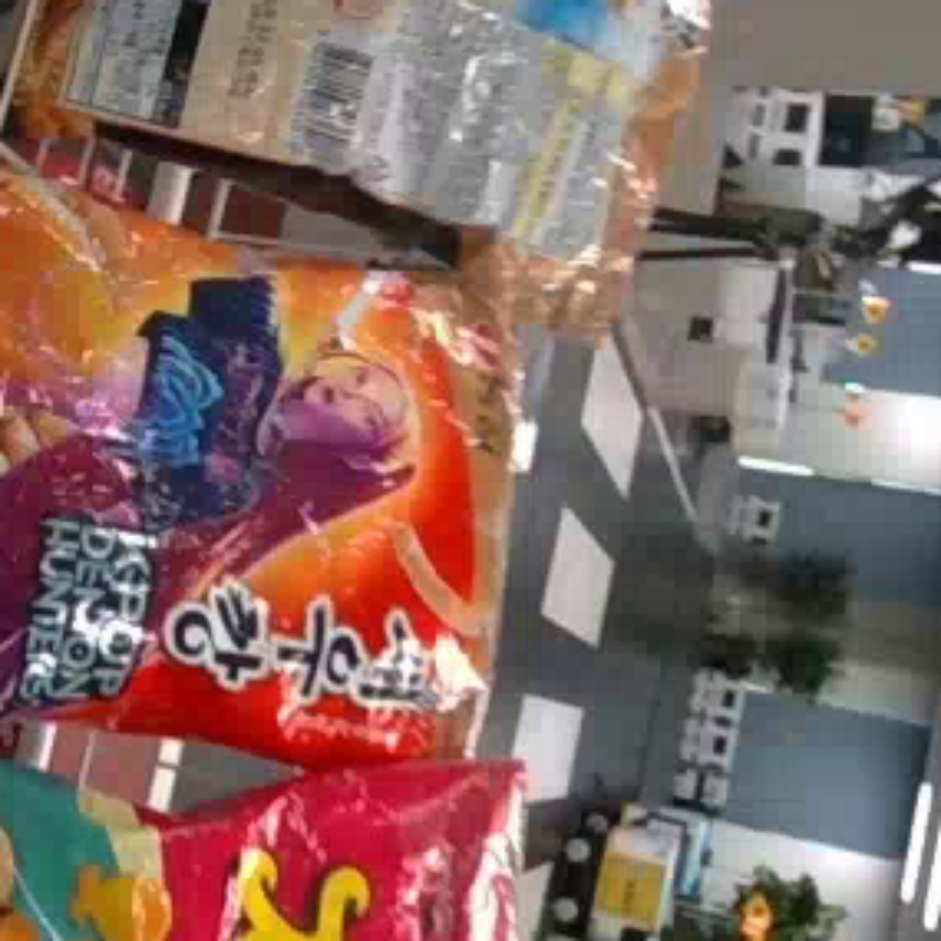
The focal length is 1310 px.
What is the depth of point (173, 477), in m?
0.355
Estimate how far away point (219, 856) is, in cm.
35.4
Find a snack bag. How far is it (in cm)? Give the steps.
Pixel: (156, 477)
Edges: (121, 727), (191, 237)
Size in pixels = √((191 − 121)² + (727 − 237)²) = 495 px
True size ≈ 13.8 cm
Depth = focal length × true size / size in pixels = 1310 × 13.8 / 495 = 36.5 cm
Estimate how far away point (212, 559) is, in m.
0.358
